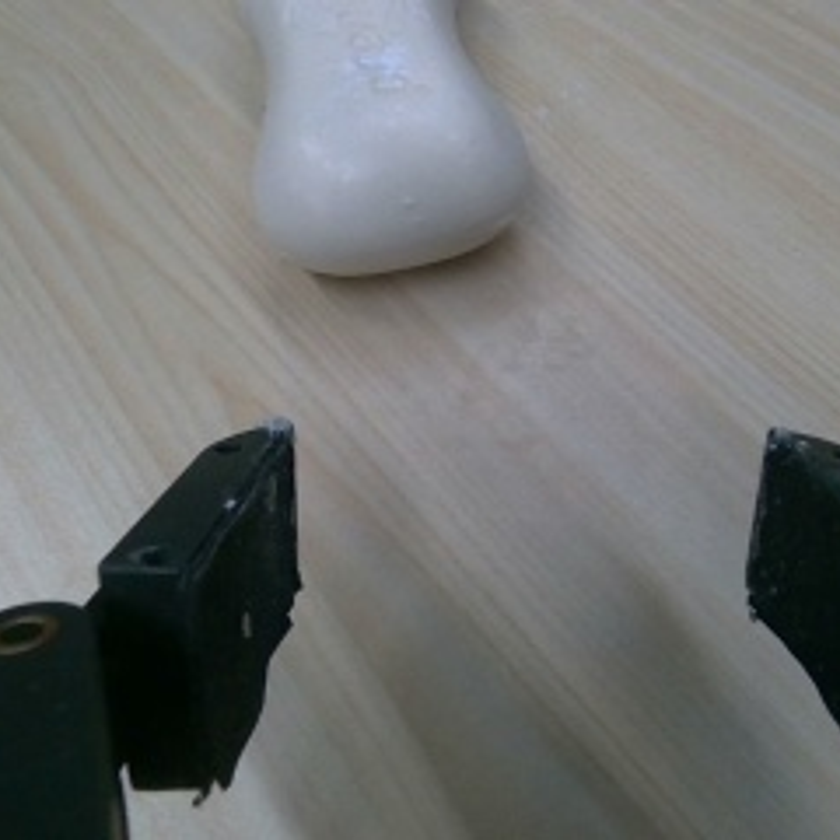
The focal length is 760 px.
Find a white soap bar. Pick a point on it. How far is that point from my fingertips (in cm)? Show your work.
Where the fingertips would meet: pixel (510, 463), depth: about 11.2 cm
White soap bar: pixel (393, 159), depth: about 13.1 cm
Ahead = object depth - fingertip depth = 13.1 - 11.2 = 1.9 cm
Right of the fingertips: about -1.9 cm
Down from the fingertips: about -5.1 cm
Total distance = sqrt(ahead^2 + right^2 + down^2) = sqrt(1.9^2 + (-1.9)^2 + (-5.1)^2) = 5.8 cm
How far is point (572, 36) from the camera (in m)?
0.183
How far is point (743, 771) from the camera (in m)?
0.119
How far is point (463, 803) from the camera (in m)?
0.119
